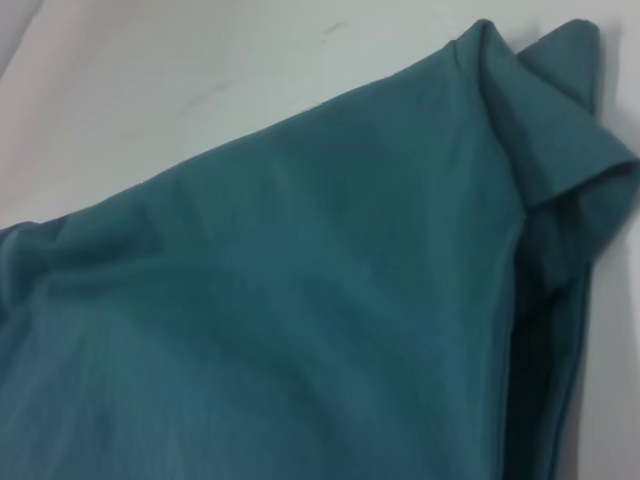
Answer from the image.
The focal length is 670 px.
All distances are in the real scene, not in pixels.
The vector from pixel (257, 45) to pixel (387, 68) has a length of 167 millimetres.
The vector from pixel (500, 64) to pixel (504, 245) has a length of 102 millimetres.
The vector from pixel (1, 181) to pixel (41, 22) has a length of 417 millimetres.
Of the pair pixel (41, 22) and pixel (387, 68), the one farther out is pixel (41, 22).
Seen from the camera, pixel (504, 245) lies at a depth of 257 millimetres.
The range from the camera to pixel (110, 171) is 583 millimetres.
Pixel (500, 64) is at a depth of 314 millimetres.
